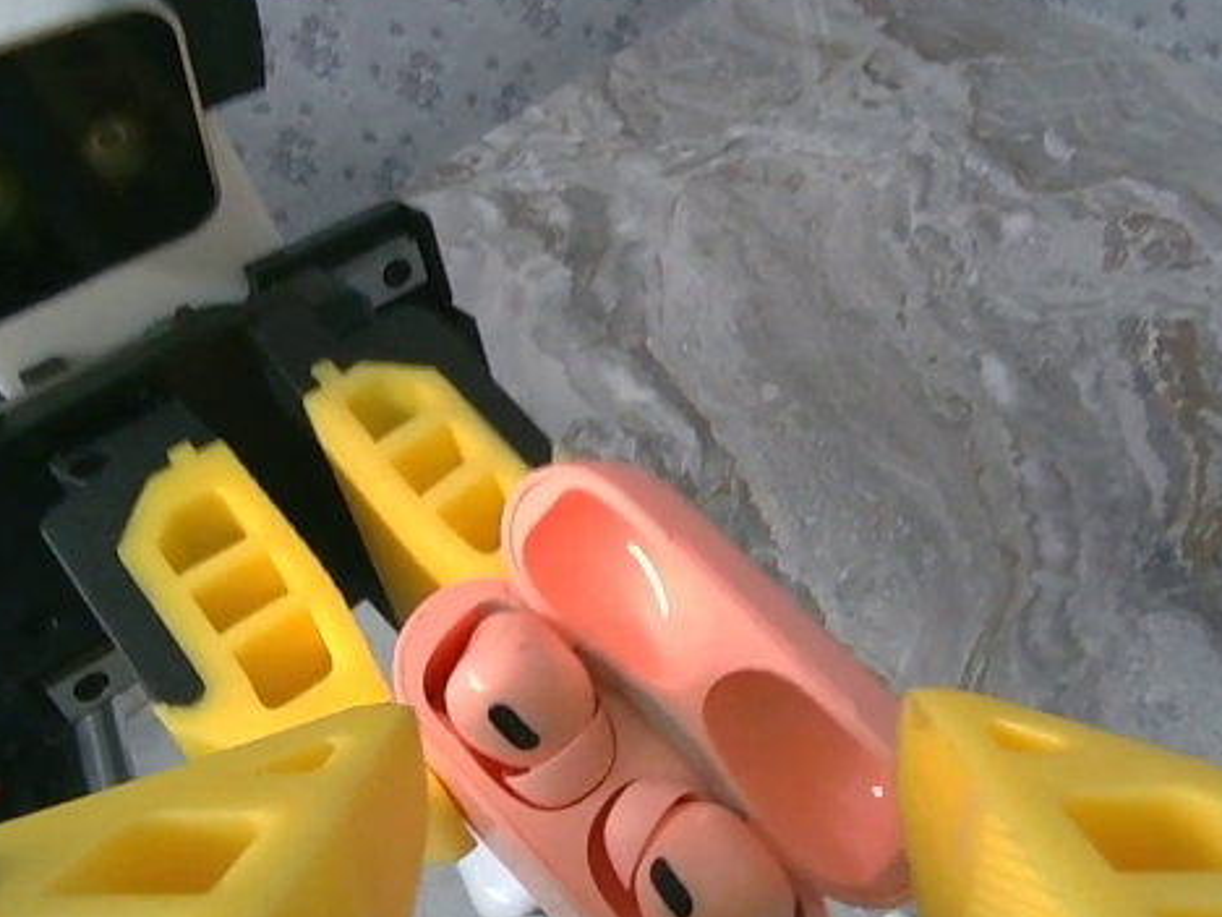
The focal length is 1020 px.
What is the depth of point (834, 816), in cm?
10.2
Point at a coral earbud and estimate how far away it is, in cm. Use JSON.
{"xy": [711, 892], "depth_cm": 9.9}
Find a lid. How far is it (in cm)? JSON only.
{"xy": [620, 560], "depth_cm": 11.1}
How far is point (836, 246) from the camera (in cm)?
59.4
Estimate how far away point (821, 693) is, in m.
0.099
